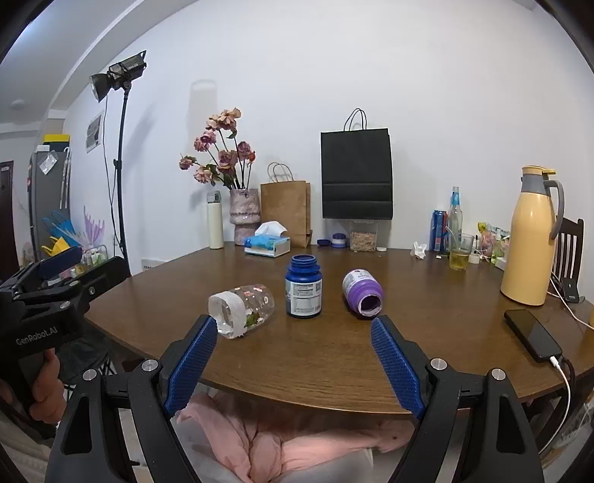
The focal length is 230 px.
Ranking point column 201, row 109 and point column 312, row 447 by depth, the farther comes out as point column 201, row 109.
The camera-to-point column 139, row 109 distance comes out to 1.20 meters.
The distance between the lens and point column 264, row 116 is 0.94 meters.
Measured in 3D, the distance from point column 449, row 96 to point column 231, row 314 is 1.06 meters.
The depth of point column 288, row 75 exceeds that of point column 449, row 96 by 0.20 meters.
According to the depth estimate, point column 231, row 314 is 0.30 meters from the camera.
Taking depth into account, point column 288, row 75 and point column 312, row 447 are 1.24 meters apart.
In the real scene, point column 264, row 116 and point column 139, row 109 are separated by 1.08 meters, point to point.
